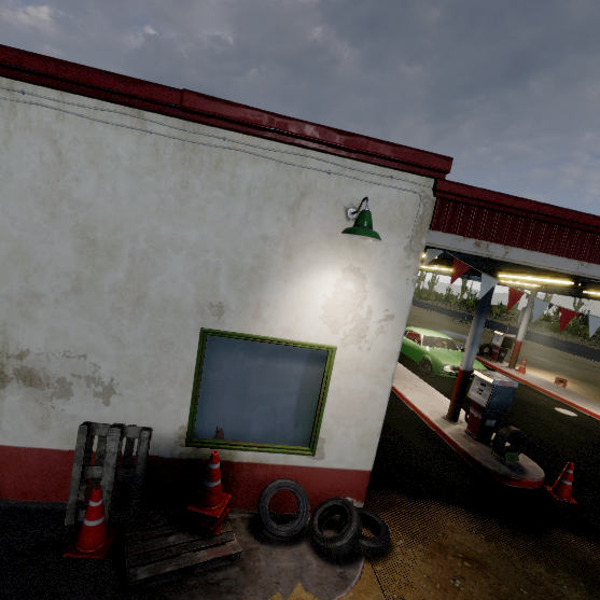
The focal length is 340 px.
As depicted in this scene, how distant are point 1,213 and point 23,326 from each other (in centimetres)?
123

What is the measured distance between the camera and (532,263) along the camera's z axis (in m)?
4.78

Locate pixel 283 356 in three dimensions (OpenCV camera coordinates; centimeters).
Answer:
(-21, 73, 444)

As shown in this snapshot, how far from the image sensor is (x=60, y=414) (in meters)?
4.03

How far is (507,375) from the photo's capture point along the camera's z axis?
1565 centimetres

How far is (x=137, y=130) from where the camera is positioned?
3.75 meters

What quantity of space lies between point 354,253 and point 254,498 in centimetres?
357

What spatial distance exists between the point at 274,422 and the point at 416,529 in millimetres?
2739

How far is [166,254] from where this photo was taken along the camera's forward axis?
13.0ft

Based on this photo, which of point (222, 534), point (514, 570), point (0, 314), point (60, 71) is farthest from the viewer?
point (514, 570)

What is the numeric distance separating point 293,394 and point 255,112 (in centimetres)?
339

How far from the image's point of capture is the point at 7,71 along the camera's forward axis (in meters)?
3.43

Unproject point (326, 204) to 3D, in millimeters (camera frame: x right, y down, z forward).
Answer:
(318, -1138, 4195)

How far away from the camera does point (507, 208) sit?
4.54 meters

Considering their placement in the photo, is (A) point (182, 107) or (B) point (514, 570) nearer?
(A) point (182, 107)

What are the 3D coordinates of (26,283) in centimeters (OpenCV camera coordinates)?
(-303, -17, 377)

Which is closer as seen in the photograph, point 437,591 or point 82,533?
point 82,533

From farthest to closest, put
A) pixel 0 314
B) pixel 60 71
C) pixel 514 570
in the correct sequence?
pixel 514 570
pixel 0 314
pixel 60 71

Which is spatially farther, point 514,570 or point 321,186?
point 514,570

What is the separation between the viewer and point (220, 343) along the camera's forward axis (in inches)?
168

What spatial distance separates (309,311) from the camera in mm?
4357

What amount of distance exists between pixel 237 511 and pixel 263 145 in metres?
4.72

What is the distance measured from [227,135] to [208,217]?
0.91m
